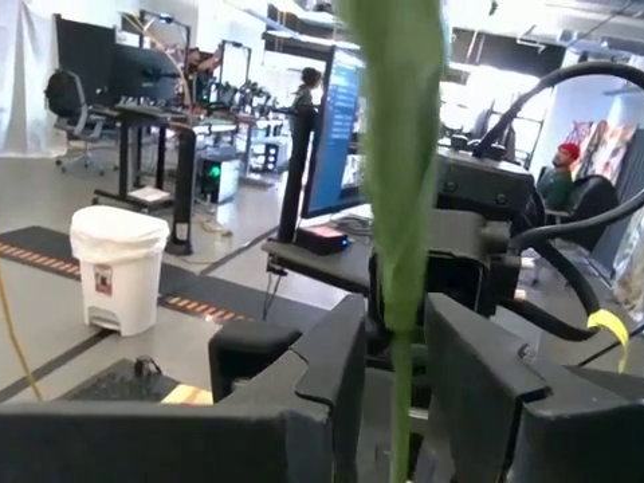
how far away is the spot at (240, 55) from the camera in this shot
[1] 1.1 meters
[2] 0.5 meters
[3] 5.2 meters
[4] 2.4 meters
[3] 5.2 meters
does the spot at (161, 216) sit further than 8.3 meters away from the lens
[1] No
[2] Yes
[1] No
For this image, determine the depth of the spot at (545, 24).
[1] 2.7 meters
[2] 4.6 meters
[3] 7.6 meters
[2] 4.6 meters
Estimate the distance that separates the spot at (468, 454) and the spot at (545, 24).
[1] 2.9 meters
[2] 5.6 meters
[2] 5.6 meters
